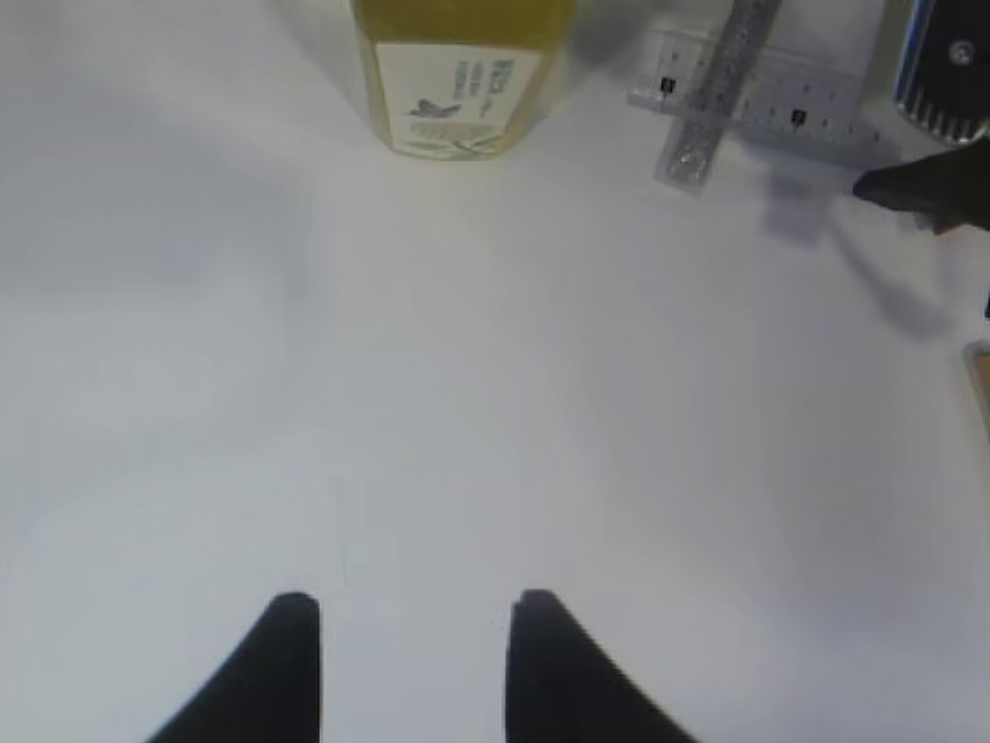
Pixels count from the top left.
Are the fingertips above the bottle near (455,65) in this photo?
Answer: No.
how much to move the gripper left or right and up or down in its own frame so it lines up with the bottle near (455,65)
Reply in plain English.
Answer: It's 0.5 inches right and 2.8 inches up.
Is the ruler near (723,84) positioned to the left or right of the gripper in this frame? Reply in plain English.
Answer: The ruler near (723,84)? right.
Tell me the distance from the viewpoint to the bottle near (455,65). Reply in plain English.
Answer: Estimated at 9.9 inches.
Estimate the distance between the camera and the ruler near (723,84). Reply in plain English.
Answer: 13.9 inches.
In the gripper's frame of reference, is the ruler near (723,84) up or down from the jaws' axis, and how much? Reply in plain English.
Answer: Jog 2.5 inches up.
